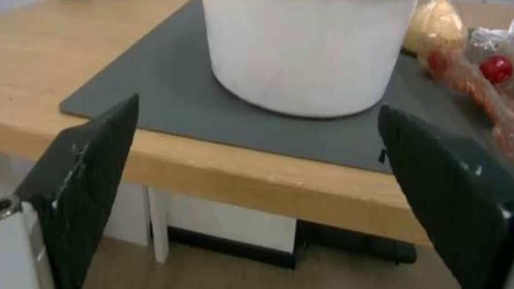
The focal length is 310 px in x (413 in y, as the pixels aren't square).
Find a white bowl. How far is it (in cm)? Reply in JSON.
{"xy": [307, 24], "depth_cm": 24.2}
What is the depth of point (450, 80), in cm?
32.9
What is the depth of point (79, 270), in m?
0.086
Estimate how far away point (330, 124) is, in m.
0.277
